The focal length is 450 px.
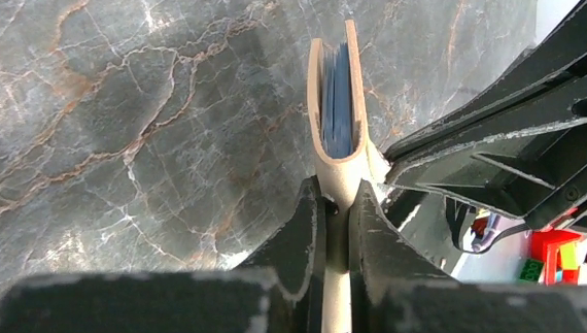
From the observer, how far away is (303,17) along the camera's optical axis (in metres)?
0.205

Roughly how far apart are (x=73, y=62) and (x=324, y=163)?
0.078 metres

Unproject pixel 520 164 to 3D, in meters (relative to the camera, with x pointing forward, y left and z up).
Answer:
(0.185, -0.099, 0.001)

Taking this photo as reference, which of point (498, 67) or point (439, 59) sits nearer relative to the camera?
point (439, 59)

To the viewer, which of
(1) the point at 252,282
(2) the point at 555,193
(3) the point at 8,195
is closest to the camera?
(1) the point at 252,282

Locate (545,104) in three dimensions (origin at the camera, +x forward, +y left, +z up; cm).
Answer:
(16.5, -9.9, 2.4)

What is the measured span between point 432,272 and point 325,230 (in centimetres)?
3.0

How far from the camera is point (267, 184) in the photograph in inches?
8.09

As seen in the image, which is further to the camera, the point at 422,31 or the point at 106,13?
the point at 422,31

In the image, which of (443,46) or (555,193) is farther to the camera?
(443,46)

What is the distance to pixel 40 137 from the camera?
0.428 ft

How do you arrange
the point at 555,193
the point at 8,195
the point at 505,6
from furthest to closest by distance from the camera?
the point at 505,6 > the point at 555,193 > the point at 8,195

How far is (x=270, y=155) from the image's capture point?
0.668ft

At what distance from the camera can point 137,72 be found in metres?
0.148

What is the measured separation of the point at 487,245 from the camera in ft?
1.492

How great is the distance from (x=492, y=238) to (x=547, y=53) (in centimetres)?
32.5

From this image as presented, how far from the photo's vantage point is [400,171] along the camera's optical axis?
17.1 cm

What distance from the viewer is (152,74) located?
152 millimetres

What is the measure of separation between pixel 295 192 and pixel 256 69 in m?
0.065

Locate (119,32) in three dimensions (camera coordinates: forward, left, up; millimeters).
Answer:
(141, 53, 41)

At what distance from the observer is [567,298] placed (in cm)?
3.1

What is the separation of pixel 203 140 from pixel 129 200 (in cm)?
3.4
